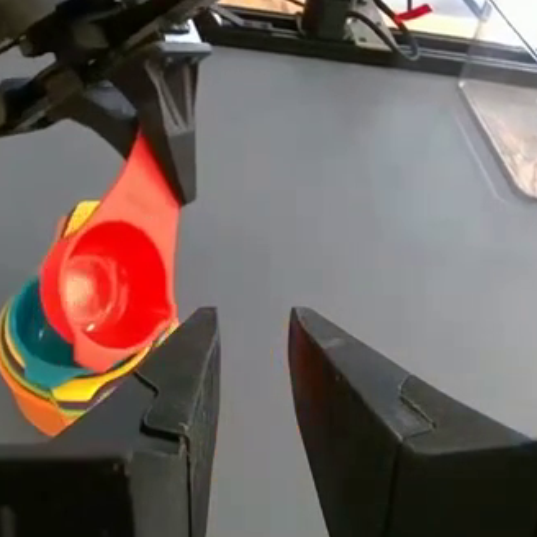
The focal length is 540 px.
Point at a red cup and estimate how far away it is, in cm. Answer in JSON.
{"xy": [107, 270], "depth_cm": 27.4}
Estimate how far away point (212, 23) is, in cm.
60.3
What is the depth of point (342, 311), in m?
0.366
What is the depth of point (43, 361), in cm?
24.9
